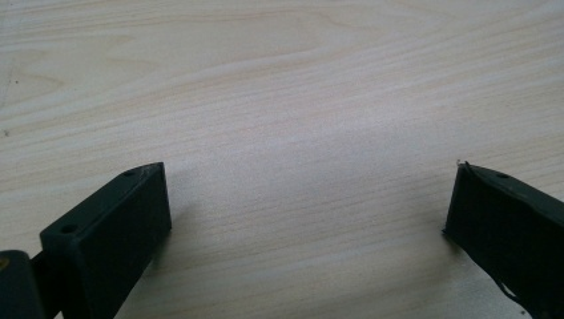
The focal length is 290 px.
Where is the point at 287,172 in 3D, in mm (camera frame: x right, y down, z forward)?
(2, 5, 114)

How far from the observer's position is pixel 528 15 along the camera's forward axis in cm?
14.5

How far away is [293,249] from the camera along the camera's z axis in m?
0.104

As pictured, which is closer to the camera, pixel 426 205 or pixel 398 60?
pixel 426 205

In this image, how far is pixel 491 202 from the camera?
6.6cm

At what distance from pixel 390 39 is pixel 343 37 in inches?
0.89

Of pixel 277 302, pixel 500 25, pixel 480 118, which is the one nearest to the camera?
pixel 277 302

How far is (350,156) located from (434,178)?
33mm

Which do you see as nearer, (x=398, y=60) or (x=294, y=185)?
(x=294, y=185)

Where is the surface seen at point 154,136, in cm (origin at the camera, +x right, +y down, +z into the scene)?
(-5.4, -1.0, 12.1)

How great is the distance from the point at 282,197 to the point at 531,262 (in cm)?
7.3

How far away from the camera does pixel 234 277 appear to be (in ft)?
0.329

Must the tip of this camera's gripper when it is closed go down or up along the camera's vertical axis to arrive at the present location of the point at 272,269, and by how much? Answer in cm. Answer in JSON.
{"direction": "down", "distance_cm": 3.1}

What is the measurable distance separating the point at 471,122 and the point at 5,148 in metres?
0.195

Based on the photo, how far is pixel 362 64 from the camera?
0.134 m

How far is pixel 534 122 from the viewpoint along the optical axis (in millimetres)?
118

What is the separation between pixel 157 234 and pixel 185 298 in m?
0.029

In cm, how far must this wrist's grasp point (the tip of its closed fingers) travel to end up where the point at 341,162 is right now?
1.5

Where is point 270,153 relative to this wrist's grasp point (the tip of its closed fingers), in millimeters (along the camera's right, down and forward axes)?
(-14, -10, 4)

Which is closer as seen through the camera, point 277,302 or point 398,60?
point 277,302

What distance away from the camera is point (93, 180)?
0.375ft

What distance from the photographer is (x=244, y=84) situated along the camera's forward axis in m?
0.131

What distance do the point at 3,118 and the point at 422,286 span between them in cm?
18.3

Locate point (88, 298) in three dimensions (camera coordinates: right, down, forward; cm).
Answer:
(-4.0, 2.9, 5.9)

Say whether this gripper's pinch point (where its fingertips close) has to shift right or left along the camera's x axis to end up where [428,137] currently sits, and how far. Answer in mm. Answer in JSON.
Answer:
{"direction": "right", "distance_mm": 50}

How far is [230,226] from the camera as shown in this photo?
107mm

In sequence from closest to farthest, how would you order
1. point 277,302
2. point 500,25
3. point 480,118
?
point 277,302 → point 480,118 → point 500,25
